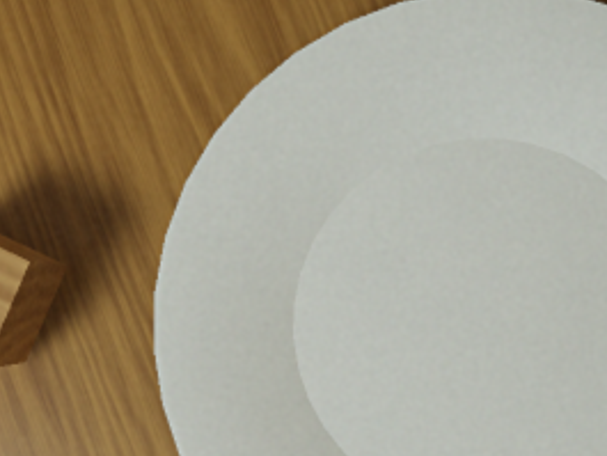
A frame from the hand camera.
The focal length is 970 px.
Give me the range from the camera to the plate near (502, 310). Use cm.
approx. 36.0 cm

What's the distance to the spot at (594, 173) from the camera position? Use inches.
approx. 14.2 in

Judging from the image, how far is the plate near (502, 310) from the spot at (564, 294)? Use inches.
approx. 0.9 in

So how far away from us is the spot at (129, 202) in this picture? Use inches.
approx. 14.9 in

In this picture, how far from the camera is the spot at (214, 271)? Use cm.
approx. 36.0 cm

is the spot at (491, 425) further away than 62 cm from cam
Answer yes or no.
no

